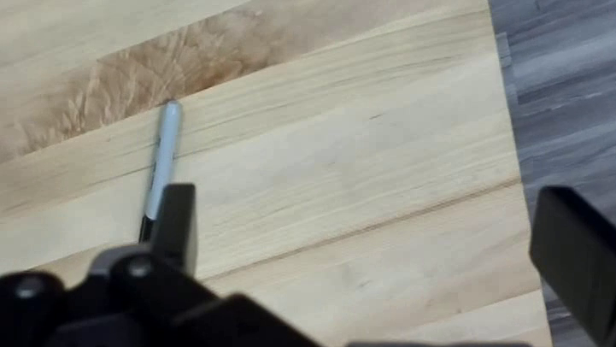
Any marker in view? (yes/no)
Yes
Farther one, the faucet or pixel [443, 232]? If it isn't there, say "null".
null
how far is pixel [319, 196] from pixel [439, 240] in real life
Use mm.
101 mm or so.
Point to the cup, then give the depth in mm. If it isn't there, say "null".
null
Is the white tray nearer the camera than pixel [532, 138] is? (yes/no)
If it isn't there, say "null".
null
